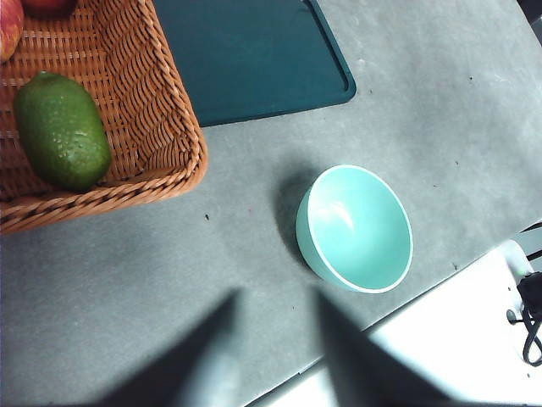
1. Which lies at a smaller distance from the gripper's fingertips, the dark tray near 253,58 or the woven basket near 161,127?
woven basket
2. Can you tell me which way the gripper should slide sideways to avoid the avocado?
right
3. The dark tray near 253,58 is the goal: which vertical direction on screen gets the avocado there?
up
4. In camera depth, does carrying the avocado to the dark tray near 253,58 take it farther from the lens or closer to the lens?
farther
